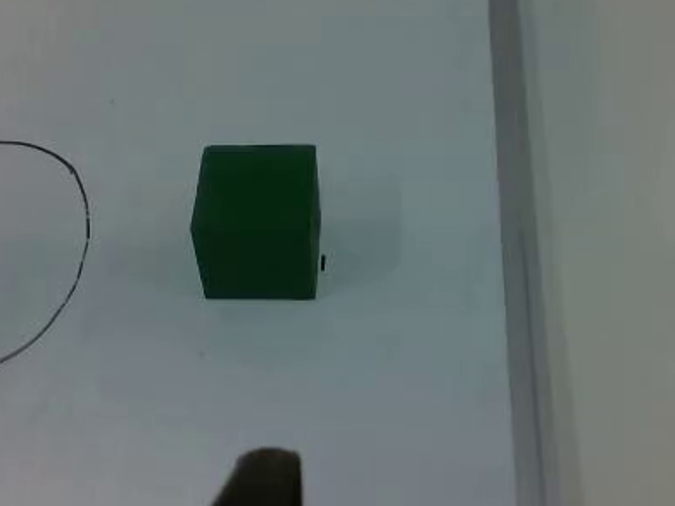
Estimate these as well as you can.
<question>Grasp planning: width of the green cube at pixel [254, 221] in mm? No need to be exact.</question>
<answer>Maybe 52 millimetres.</answer>
<question>What's the range from the camera to the green cube at pixel [254, 221] in mm? No need to be exact.</question>
<answer>It's 422 millimetres away.</answer>
